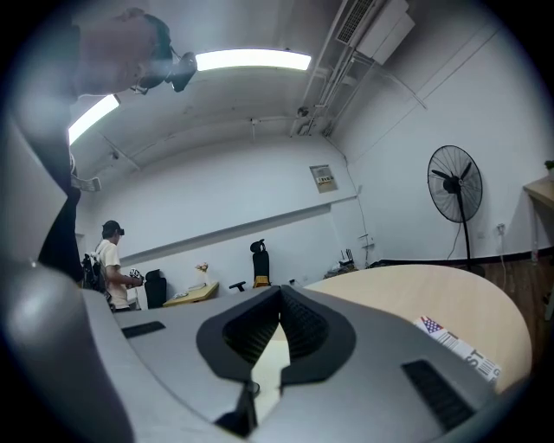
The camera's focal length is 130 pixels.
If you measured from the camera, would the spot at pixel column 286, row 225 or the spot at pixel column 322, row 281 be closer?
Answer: The spot at pixel column 322, row 281
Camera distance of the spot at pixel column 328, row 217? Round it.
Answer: 2.2 m
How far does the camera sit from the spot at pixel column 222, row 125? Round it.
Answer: 1.6 m
